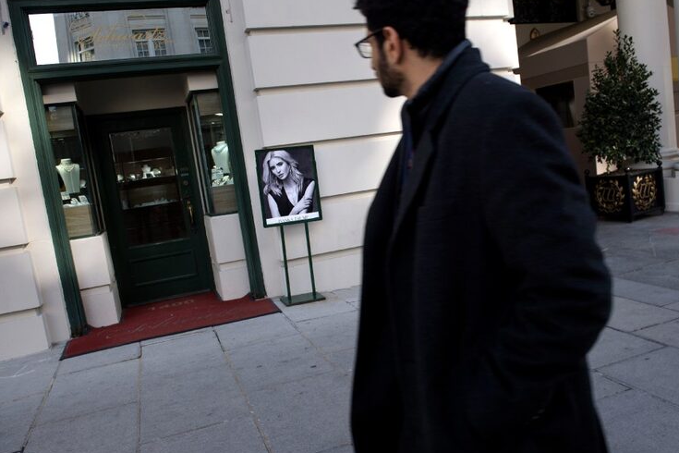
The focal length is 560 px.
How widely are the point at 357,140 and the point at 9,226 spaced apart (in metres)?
3.93

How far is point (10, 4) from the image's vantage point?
5800mm

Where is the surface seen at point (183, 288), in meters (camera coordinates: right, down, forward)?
(-2.16, 0.86, 7.79)

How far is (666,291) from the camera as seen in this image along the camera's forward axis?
559 centimetres

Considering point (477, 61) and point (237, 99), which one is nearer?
point (477, 61)

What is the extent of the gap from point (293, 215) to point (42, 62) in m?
3.17

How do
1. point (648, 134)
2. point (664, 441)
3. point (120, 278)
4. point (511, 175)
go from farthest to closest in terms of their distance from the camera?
point (648, 134)
point (120, 278)
point (664, 441)
point (511, 175)

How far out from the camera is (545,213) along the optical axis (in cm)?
114

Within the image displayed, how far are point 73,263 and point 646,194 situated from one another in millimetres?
8792

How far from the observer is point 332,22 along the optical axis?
6.63 meters

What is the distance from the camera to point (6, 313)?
576 cm

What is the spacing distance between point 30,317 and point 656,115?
9801 mm

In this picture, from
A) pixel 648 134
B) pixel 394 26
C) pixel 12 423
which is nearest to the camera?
pixel 394 26

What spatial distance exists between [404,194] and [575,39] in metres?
12.5

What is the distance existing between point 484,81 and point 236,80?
18.8 ft

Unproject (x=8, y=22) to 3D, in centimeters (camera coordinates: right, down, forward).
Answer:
(-342, -211, 578)

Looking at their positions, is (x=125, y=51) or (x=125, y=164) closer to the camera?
(x=125, y=51)

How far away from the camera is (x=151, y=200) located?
7.69 m

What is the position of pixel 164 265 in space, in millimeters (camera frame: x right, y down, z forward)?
(-2387, 536, 7702)

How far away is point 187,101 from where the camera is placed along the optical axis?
24.2 feet

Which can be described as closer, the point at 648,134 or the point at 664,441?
the point at 664,441

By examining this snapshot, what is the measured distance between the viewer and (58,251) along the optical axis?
6082 millimetres

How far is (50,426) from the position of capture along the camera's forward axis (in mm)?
4060
